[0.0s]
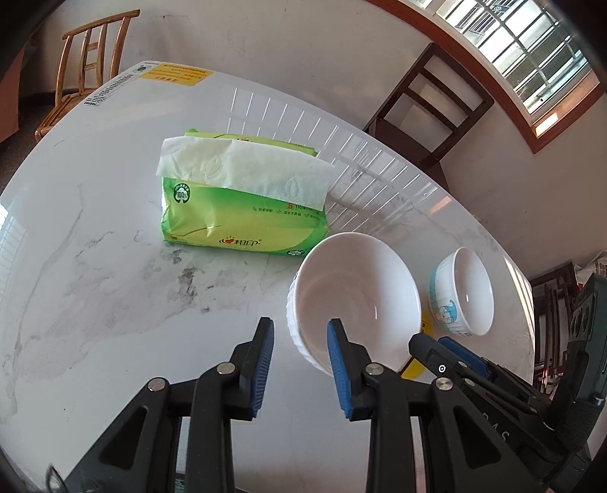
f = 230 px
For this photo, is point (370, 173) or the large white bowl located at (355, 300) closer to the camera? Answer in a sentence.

That's the large white bowl located at (355, 300).

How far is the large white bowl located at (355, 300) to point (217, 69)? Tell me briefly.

Close to 1035 mm.

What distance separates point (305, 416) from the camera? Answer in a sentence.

Point (305, 416) sits about 172 mm away.

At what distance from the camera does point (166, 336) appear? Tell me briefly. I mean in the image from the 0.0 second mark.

Roughly 158 mm.

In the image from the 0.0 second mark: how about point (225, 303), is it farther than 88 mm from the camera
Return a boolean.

true

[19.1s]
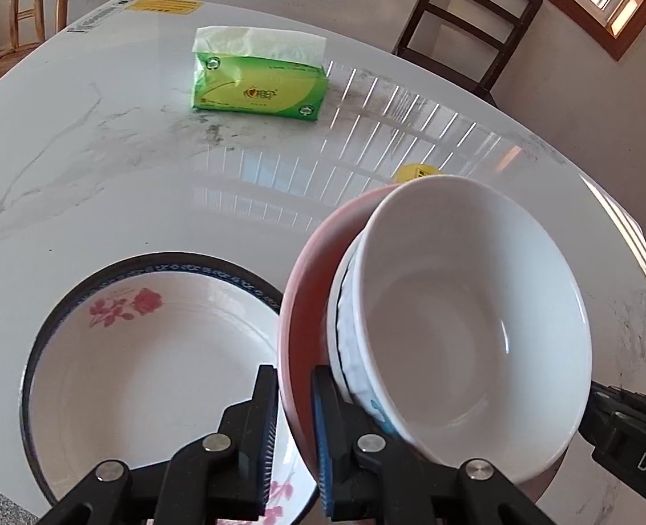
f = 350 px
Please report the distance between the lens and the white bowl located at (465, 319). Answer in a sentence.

It's roughly 153 mm from the lens.

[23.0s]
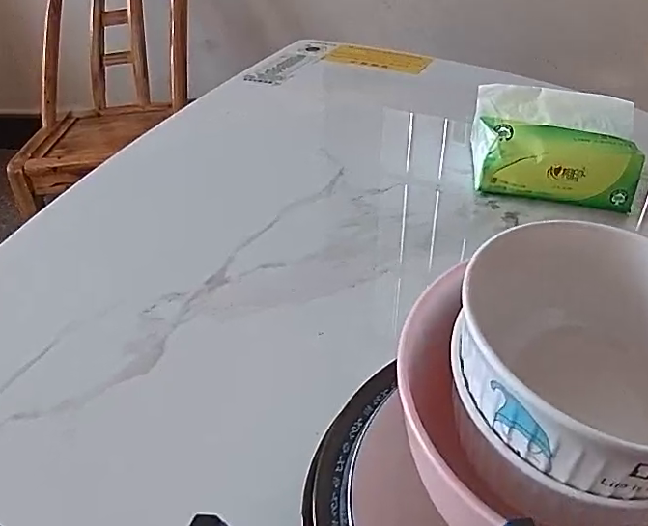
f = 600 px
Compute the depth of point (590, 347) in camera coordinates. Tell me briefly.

Maybe 214 mm.

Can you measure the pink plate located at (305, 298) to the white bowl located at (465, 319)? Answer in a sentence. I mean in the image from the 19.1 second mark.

That's roughly 82 mm.

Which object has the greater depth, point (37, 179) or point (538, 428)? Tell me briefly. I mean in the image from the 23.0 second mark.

Point (37, 179).

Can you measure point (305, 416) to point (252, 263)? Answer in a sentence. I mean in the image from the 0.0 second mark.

They're about 147 mm apart.

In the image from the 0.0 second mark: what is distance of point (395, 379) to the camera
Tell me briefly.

Depth: 70 mm.

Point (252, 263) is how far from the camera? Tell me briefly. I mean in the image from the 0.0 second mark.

206 mm or so.

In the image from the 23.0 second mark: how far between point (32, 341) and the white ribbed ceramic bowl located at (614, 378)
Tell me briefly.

roughly 333 mm

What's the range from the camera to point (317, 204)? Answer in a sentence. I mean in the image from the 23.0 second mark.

It's 454 mm away.

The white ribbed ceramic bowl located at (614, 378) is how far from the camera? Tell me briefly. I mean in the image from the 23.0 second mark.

Roughly 203 mm from the viewpoint.

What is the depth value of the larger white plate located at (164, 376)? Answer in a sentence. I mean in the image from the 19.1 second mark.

That's 195 mm.

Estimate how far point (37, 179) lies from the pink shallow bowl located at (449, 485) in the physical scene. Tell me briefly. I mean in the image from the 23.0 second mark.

Just about 1224 mm.

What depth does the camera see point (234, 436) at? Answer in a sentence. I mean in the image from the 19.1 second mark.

It's about 76 mm away.

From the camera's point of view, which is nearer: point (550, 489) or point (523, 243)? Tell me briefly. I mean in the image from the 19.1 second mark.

Point (523, 243), I think.

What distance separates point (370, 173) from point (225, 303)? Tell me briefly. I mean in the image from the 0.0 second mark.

Just about 269 mm.

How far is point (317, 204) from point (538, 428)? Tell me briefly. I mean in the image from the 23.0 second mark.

Roughly 324 mm.

